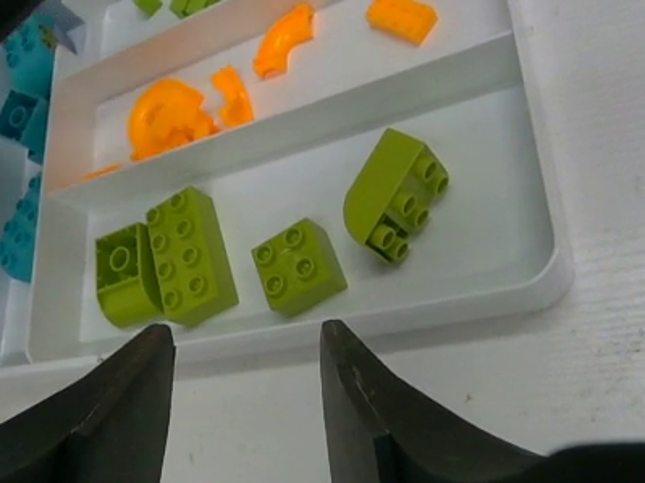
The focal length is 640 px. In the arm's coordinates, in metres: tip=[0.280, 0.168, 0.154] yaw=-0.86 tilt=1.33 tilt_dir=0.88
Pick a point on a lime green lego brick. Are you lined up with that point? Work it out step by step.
Lime green lego brick: at (191, 260)
Spot straight below the gripper: (437, 410)
Error right in the picture: about -0.101 m
Error up in the picture: about 0.075 m
Picture right, in the arm's axes = (cos(yaw), sin(yaw)) = (cos(-0.86), sin(-0.86)) = (0.652, -0.758)
Picture up, in the arm's axes = (-sin(yaw), cos(yaw)) = (0.758, 0.652)
Move = error right * picture right + error up * picture up = -0.101 * (0.652, -0.758) + 0.075 * (0.758, 0.652) = (-0.009, 0.125) m
Goal = tip + move = (0.280, 0.168) + (-0.009, 0.125) = (0.271, 0.293) m
Distance to move = sqrt((-0.009)^2 + 0.125^2) = 0.125 m
Lined up (within 0.02 m)? 0.125 >= 0.02, so no
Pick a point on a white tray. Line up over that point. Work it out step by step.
White tray: at (489, 257)
Spot straight below the gripper: (437, 410)
Error right in the picture: about 0.029 m
Error up in the picture: about 0.057 m
Picture right, in the arm's axes = (cos(yaw), sin(yaw)) = (cos(-0.86), sin(-0.86)) = (0.652, -0.758)
Picture up, in the arm's axes = (-sin(yaw), cos(yaw)) = (0.758, 0.652)
Move = error right * picture right + error up * picture up = 0.029 * (0.652, -0.758) + 0.057 * (0.758, 0.652) = (0.062, 0.015) m
Goal = tip + move = (0.280, 0.168) + (0.062, 0.015) = (0.342, 0.183) m
Distance to move = sqrt(0.062^2 + 0.015^2) = 0.064 m
Lined up before the move (within 0.02 m)? 0.064 >= 0.02, so no
